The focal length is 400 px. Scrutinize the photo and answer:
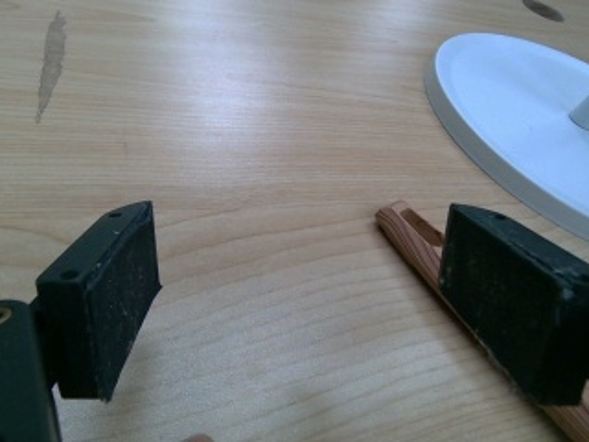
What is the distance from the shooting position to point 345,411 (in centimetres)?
12.7

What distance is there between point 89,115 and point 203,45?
0.090m

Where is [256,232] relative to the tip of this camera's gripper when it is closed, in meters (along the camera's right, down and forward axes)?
(-0.015, -0.003, 0.045)

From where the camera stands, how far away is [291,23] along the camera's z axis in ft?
0.914

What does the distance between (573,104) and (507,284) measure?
0.281m

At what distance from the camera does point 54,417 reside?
0.147 ft

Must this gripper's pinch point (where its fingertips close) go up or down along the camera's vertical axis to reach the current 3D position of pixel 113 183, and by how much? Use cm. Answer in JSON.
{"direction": "up", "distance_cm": 2.3}

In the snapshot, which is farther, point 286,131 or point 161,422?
point 286,131

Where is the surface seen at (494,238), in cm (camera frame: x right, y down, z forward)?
(4.1, 0.4, 8.6)

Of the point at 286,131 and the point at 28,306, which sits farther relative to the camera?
the point at 286,131

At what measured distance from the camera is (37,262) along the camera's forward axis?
0.413 feet

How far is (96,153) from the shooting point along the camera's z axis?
160mm

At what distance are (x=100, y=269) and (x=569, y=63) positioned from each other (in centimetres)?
39.8

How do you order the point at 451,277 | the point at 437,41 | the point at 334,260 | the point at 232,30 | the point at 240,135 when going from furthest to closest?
the point at 437,41
the point at 232,30
the point at 240,135
the point at 334,260
the point at 451,277

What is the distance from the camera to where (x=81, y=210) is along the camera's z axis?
0.467 feet

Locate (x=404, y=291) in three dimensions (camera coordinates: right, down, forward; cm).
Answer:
(4.3, 2.8, 16.2)

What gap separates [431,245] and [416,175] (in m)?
0.059

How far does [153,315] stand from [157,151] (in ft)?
0.251

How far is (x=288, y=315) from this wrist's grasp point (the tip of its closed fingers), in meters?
0.038

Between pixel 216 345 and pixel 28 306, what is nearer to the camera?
pixel 28 306

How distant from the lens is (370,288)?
15.9 centimetres

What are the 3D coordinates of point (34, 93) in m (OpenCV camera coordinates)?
(-0.118, -0.058, 0.171)

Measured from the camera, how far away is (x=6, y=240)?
0.127 meters

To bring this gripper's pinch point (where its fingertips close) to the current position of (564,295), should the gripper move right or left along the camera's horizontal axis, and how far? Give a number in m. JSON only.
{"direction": "right", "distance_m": 0.045}

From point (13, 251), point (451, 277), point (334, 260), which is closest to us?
point (451, 277)

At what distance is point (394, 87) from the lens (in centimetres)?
26.1

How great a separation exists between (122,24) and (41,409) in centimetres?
23.4
